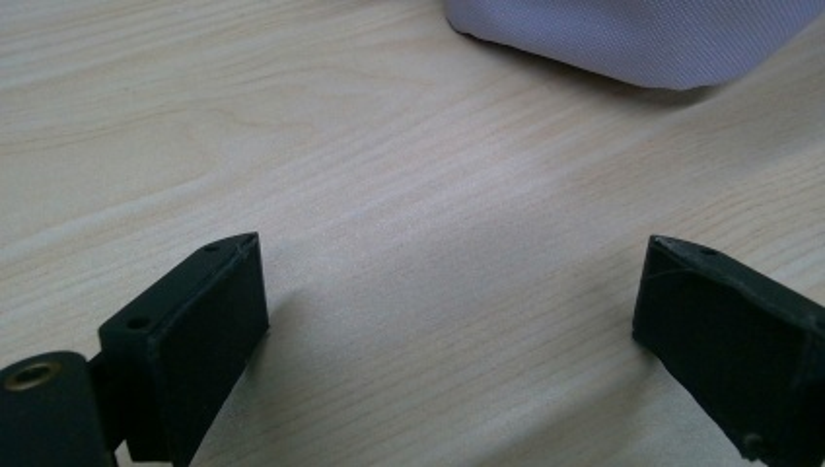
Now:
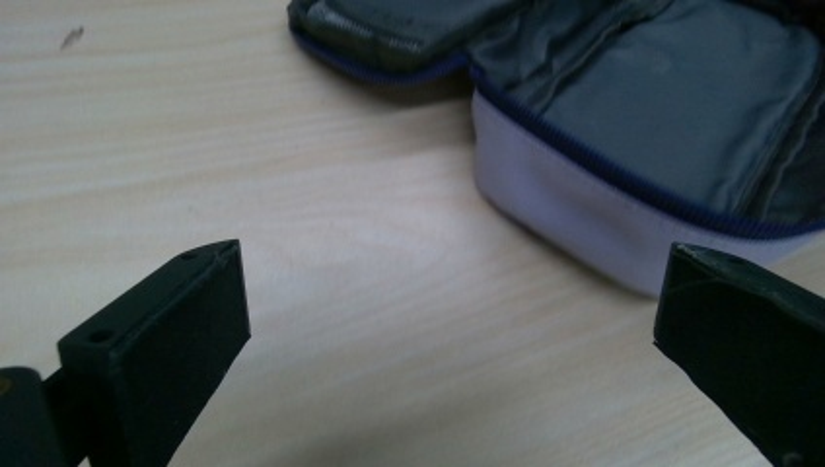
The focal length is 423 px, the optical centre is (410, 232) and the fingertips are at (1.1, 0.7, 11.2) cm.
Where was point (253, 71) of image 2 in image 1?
out of view
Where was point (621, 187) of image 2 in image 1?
out of view
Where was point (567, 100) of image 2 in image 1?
out of view
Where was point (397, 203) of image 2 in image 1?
[360, 53]
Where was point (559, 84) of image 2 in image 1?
out of view
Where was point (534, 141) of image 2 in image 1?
out of view
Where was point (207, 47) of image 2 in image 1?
out of view
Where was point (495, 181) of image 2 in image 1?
[471, 10]
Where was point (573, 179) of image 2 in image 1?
out of view
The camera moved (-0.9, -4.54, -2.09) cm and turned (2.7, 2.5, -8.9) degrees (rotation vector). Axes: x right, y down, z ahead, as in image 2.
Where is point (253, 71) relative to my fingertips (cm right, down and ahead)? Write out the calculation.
Match in image 1: out of view, so can't triangulate
Depth: about 19.4 cm
Right of the camera = (x - centre x) * depth / focal length = (253 - 410) * 19.4 / 423 = -7.2 cm
Down from the camera = (y - centre y) * depth / focal length = (71 - 232) * 19.4 / 423 = -7.4 cm
Offset = (right, down, depth) - fingertips = (-7.2, -7.4, 19.4) - (1.1, 0.7, 11.2) = (-8.3, -8.1, 8.2) cm
Between the fingers? no
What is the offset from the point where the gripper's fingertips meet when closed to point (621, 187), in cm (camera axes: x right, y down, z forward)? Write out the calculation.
Match in image 1: out of view, so can't triangulate
Depth: about 12.6 cm
Right of the camera = (x - centre x) * depth / focal length = (621 - 410) * 12.6 / 423 = 6.3 cm
Down from the camera = (y - centre y) * depth / focal length = (187 - 232) * 12.6 / 423 = -1.3 cm
Offset = (right, down, depth) - fingertips = (6.3, -1.3, 12.6) - (1.1, 0.7, 11.2) = (5.2, -2.0, 1.4) cm
Between the fingers? no
